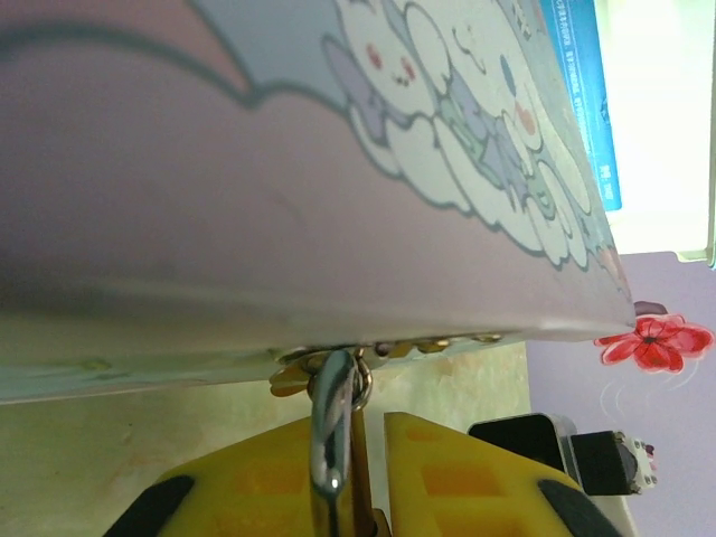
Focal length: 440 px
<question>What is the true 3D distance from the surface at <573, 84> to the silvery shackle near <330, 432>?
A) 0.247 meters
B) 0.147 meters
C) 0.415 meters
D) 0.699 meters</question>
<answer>A</answer>
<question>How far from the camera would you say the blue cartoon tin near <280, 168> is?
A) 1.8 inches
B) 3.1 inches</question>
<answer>A</answer>
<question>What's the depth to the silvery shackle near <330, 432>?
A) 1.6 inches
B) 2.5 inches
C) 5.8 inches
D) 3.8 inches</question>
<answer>B</answer>
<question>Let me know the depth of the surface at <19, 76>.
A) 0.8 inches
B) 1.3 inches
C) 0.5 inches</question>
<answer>B</answer>
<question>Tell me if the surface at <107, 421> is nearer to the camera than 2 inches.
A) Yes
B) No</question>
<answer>B</answer>
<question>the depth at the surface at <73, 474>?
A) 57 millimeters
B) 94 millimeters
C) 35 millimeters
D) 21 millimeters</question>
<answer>B</answer>
